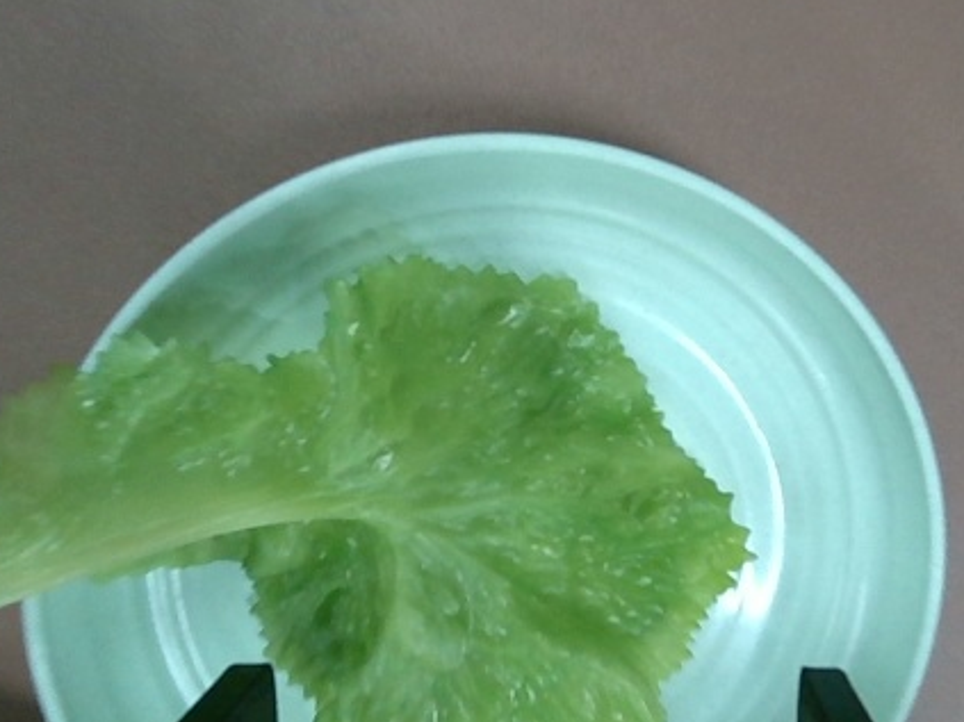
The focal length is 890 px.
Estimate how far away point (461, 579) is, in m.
0.20
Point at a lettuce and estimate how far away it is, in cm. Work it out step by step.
Position in the image: (461, 509)
Endpoints: (30, 388), (691, 638)
Size in pixels = sqrt((691 - 30)**2 + (638 - 388)**2) = 707 px
Physical size ~ 14.9 cm
Depth = focal length * physical size / size in pixels = 890 * 14.9 / 707 = 18.8 cm
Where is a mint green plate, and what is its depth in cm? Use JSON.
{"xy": [775, 379], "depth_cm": 20.5}
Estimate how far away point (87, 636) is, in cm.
18.7
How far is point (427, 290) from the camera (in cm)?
18.6
